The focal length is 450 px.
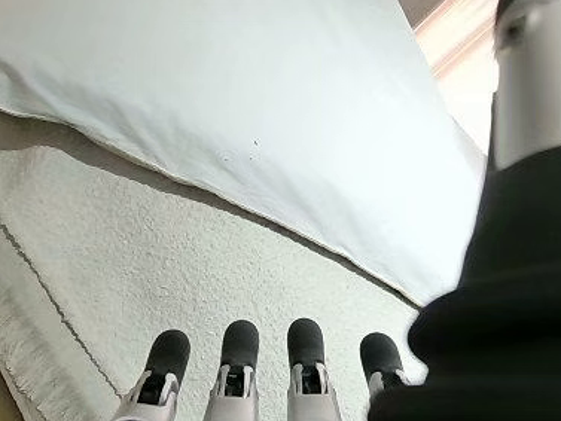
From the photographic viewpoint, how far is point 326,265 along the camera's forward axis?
46.1 cm

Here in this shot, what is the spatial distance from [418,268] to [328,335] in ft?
0.524

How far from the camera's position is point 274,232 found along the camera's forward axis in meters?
0.448

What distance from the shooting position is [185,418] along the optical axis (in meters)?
0.364

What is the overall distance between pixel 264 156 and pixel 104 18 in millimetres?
209

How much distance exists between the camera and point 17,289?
14.97 inches

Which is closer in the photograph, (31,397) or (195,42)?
(31,397)

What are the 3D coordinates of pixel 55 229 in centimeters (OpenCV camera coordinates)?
(-20.3, 1.8, 40.6)

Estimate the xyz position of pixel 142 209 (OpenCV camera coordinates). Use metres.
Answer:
(-0.132, -0.001, 0.428)

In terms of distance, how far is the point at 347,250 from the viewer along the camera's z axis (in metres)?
0.479

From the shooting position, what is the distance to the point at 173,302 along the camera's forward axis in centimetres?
40.0

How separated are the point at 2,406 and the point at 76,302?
0.339 ft

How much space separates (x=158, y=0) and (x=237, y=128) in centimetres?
18.0

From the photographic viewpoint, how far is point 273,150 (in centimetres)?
46.4

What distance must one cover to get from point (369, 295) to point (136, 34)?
355 millimetres

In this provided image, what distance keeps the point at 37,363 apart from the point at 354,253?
12.26 inches

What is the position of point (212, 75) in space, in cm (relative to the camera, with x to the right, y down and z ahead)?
(-7.2, -14.1, 48.0)

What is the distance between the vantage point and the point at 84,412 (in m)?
0.357

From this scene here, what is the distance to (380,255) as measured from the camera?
19.58 inches

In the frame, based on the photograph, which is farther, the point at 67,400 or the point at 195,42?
the point at 195,42

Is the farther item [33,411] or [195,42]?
[195,42]
